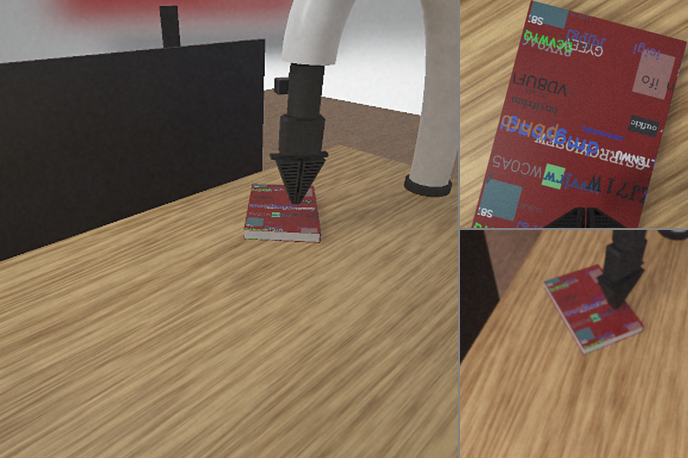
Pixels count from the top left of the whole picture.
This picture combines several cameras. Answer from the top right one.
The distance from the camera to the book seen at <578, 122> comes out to 197 mm.
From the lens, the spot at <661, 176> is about 212 mm away.
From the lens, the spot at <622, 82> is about 195 mm away.
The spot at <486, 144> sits 222 mm from the camera.
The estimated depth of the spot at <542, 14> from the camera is 199 mm.
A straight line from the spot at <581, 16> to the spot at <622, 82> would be 62 mm long.
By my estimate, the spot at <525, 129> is 200 mm from the camera.
